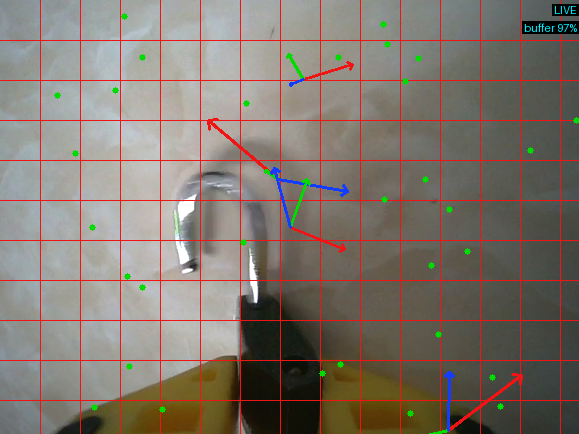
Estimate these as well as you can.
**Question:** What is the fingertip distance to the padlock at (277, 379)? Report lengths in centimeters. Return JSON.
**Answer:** {"value_cm": 2.1}

